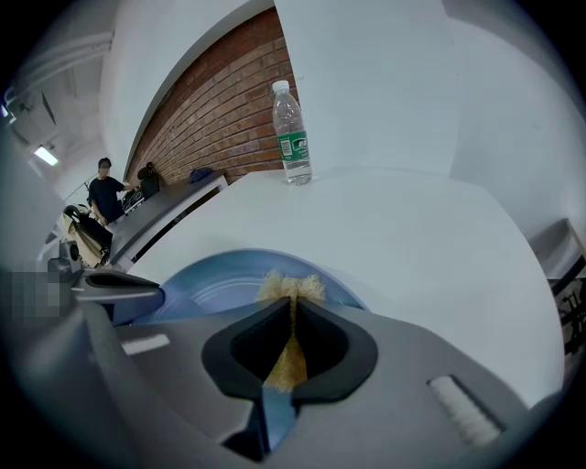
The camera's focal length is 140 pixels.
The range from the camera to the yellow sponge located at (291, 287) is 12 centimetres.
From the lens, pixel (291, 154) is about 28 centimetres away.
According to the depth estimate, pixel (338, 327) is 6 centimetres from the camera.
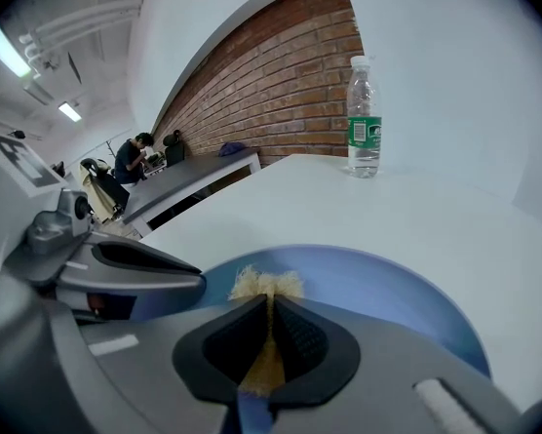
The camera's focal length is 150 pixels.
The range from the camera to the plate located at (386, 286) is 9 centimetres.
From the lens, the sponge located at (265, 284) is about 12 centimetres away.
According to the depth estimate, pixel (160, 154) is 202 centimetres from the camera.
